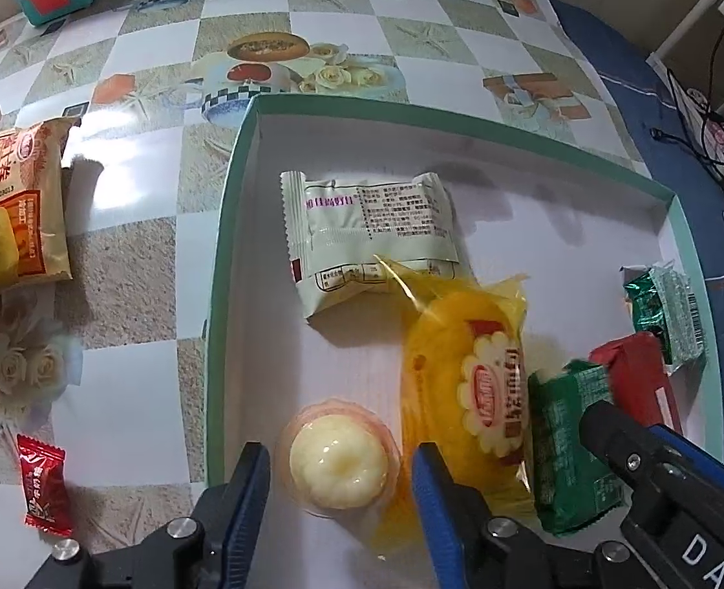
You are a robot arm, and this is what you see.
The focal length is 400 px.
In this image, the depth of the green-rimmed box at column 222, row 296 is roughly 5.4 in.
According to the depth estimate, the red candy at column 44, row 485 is 4.2 in from the camera.
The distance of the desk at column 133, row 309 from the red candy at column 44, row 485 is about 3.4 in.
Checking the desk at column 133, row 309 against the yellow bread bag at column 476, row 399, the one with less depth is the yellow bread bag.
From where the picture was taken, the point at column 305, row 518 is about 5.4 in away.
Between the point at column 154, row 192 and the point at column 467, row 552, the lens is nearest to the point at column 467, row 552.
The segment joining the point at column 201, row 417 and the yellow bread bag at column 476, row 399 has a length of 4.2 in.
